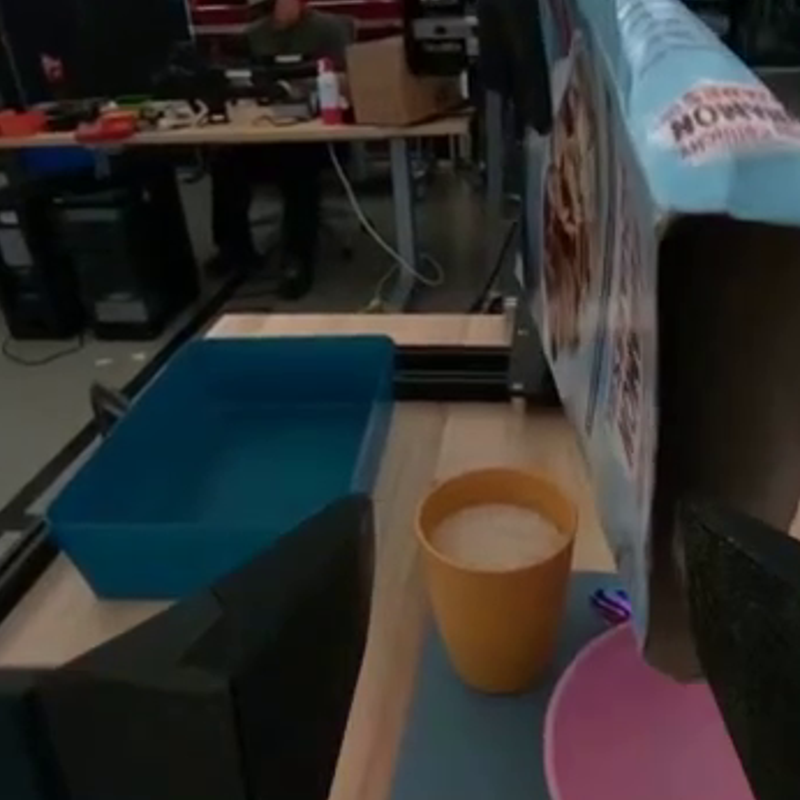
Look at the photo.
viewer distance to the tan cup at (495,574) - 34 centimeters
breadth of the tan cup at (495,574) - 7 centimeters
the tan cup at (495,574) real-world length - 12 centimeters
